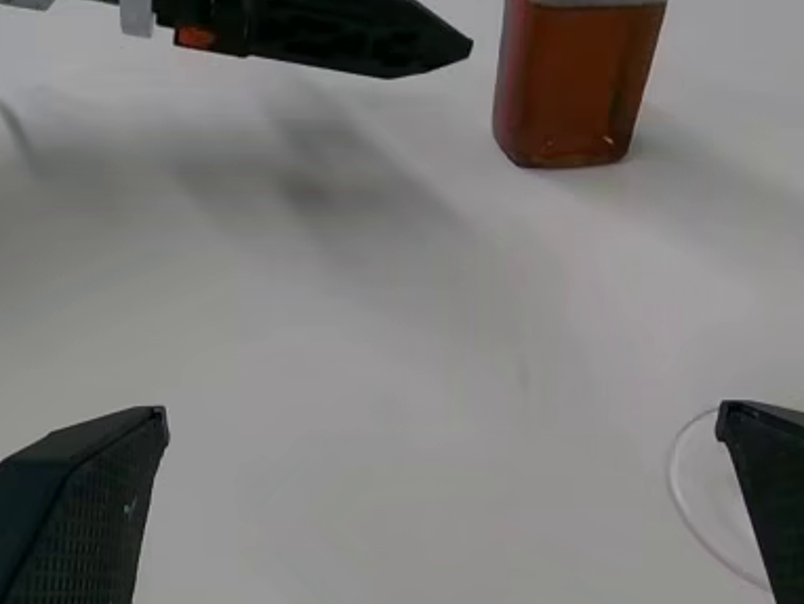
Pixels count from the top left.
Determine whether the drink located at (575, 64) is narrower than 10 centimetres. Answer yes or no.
yes
